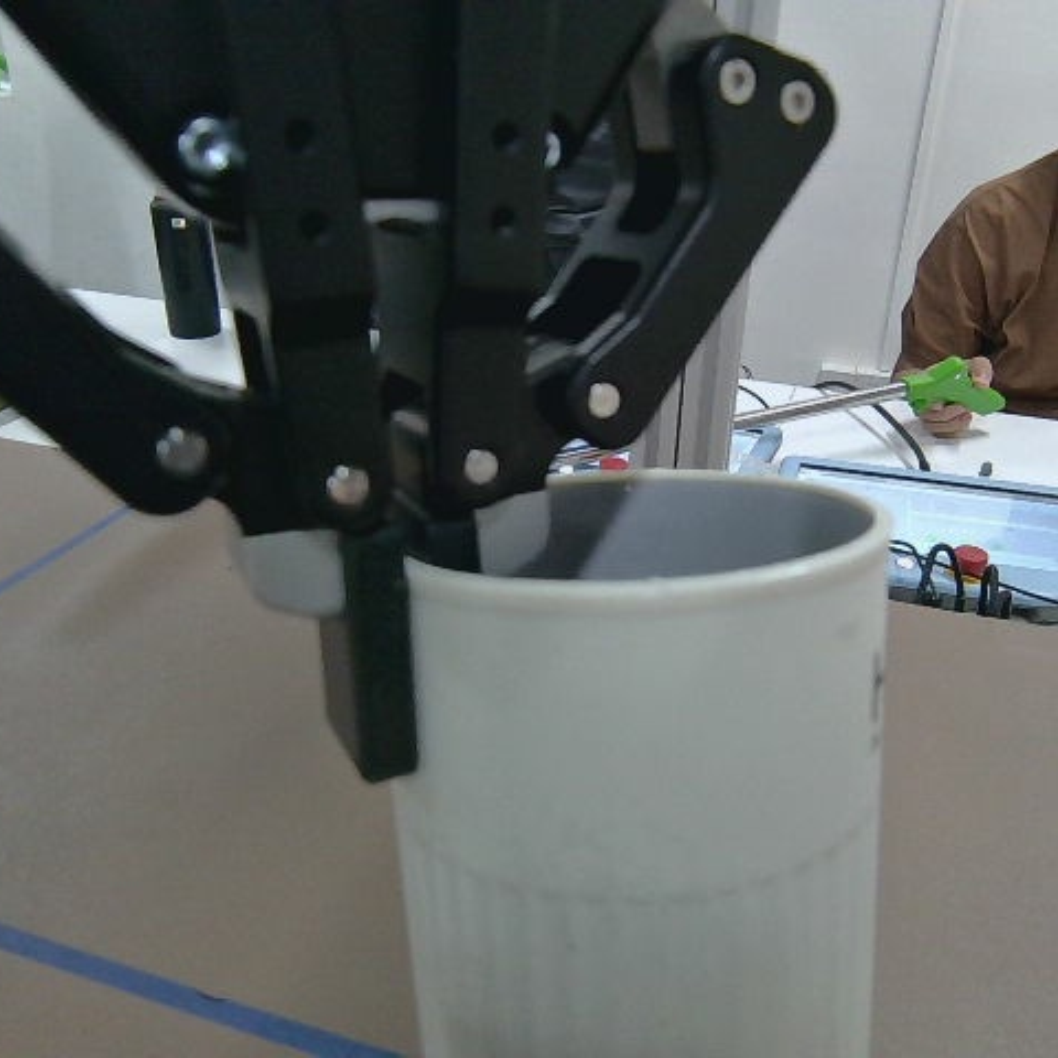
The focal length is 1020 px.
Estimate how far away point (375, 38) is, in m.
0.117
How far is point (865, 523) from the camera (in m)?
0.162
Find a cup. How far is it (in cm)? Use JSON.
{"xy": [638, 805], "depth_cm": 13.5}
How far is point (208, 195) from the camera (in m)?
0.116
